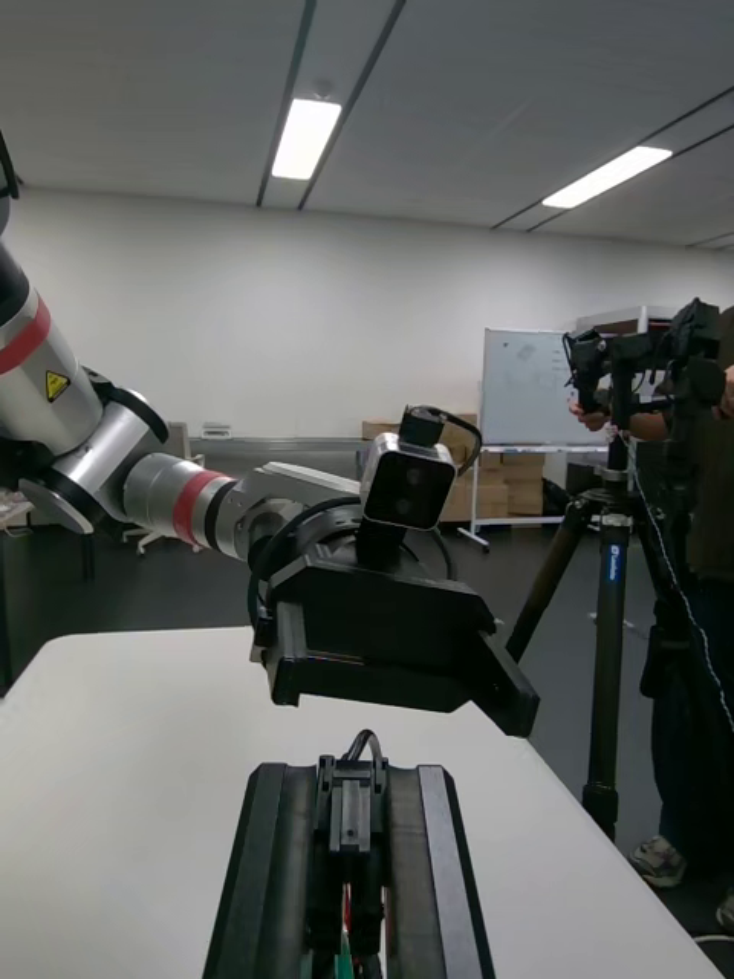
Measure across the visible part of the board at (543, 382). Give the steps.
Real span ≈ 86.6 cm
Edges: (542, 443), (544, 330)
Span in the image = √((544 − 542)² + (443 − 330)²) = 113 px
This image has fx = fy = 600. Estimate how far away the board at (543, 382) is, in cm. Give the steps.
Distance from the camera = focal length × real span / span in the image = 600 × 86.6 / 113 = 459.8 cm
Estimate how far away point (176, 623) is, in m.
3.091
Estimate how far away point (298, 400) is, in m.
4.836
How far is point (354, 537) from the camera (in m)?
0.359
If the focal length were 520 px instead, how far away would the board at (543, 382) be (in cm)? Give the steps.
Distance from the camera = focal length × real span / span in the image = 520 × 86.6 / 113 = 398.5 cm
